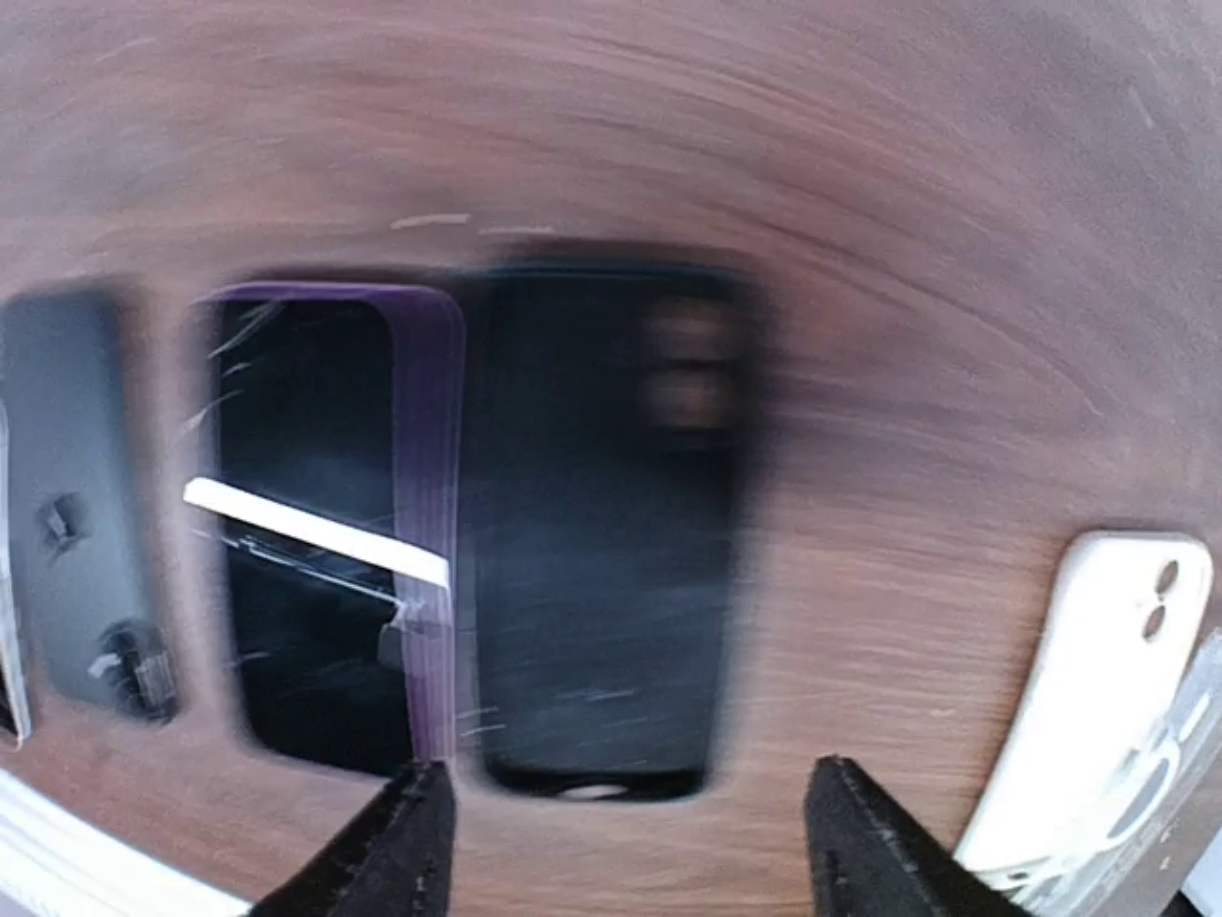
How wide should I open the fingers to get around the black phone case at (x=600, y=497) (centimetres)? Leave out the unit.
Answer: 7.3
From this vantage point, how far off is the black phone case at (x=600, y=497) (centimetres)? Leave out the unit.
Answer: 16.7
